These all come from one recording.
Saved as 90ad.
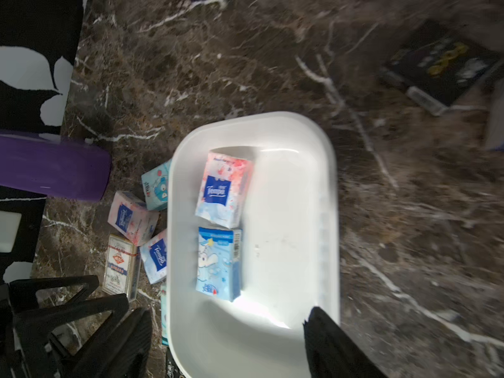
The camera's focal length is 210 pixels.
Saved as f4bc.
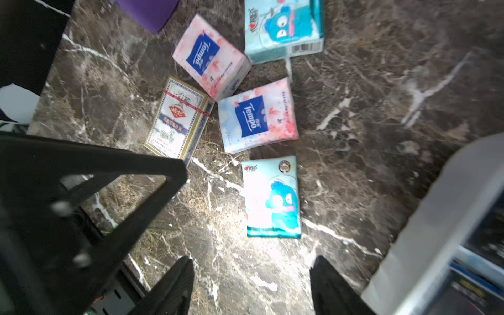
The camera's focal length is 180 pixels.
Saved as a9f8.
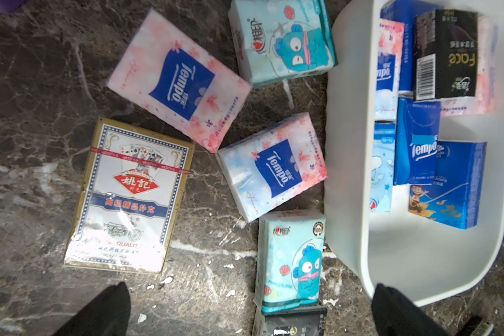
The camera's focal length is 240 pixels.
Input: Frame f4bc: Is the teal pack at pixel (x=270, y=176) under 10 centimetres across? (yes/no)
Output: yes
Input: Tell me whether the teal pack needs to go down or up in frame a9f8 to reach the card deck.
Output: up
